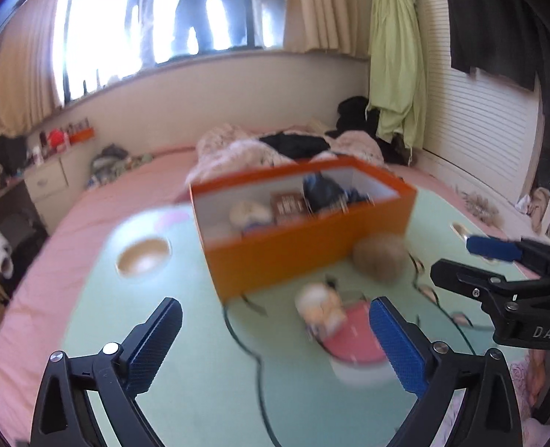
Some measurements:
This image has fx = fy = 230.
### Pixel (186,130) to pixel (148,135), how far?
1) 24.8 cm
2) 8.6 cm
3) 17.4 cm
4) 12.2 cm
1

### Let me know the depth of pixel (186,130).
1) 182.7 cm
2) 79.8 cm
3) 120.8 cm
3

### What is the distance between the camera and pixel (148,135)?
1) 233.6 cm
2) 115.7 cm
2

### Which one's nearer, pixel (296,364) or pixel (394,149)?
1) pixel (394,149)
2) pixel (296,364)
2

